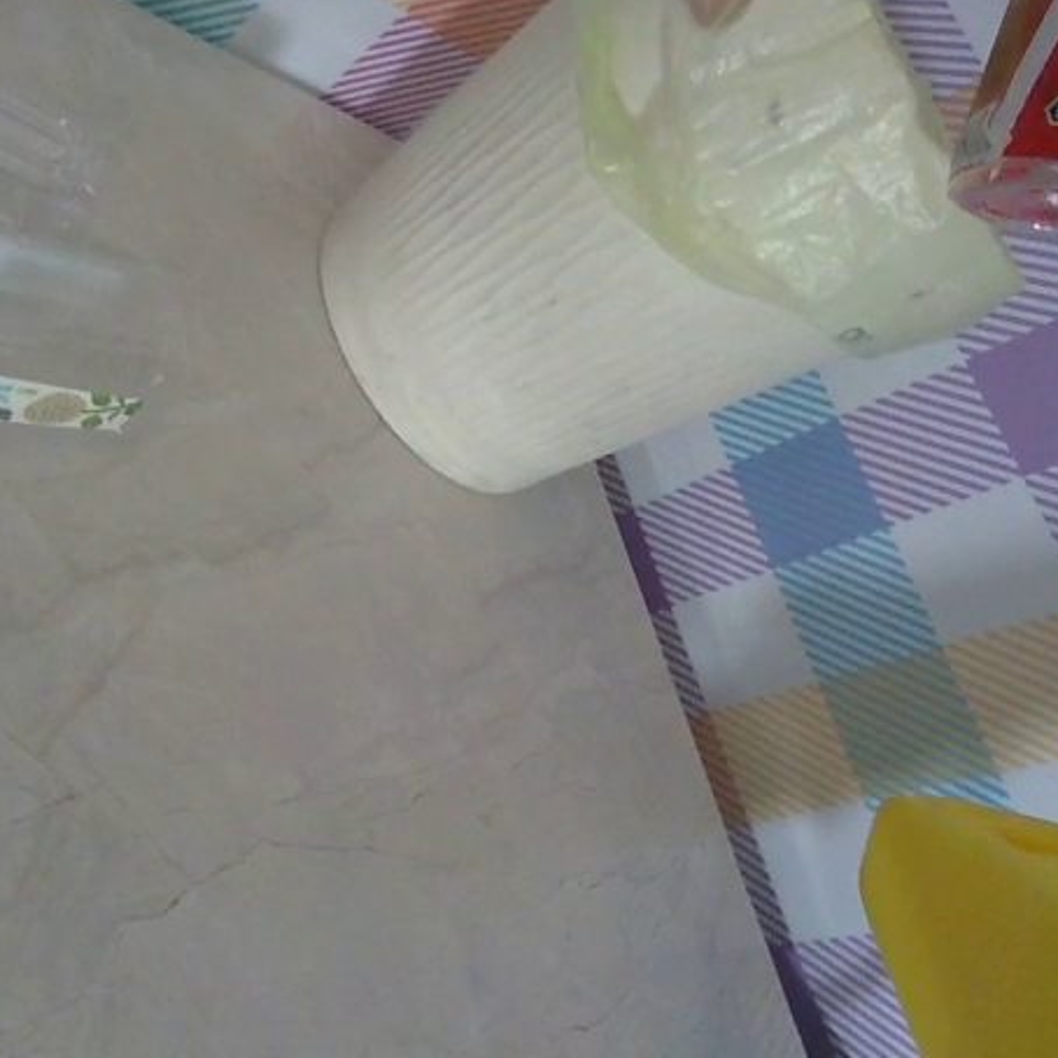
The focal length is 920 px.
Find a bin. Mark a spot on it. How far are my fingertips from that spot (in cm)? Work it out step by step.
Where the fingertips would meet: pixel (404, 847), depth ≈ 9.3 cm
Bin: pixel (551, 290), depth ≈ 44.4 cm
Ahead = object depth − fingertip depth = 44.4 − 9.3 = 35.1 cm
Right of the fingertips ≈ 7.4 cm
Down from the fingertips ≈ -13.8 cm
Straight-line distance = √(ahead² + right² + down²) = √(35.1² + 7.4² + (-13.8)²) = 38.4 cm
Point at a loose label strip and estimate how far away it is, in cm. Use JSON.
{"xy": [31, 406], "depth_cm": 32.7}
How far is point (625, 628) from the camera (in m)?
0.65
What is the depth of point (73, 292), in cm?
34.6
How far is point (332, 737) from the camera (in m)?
0.41
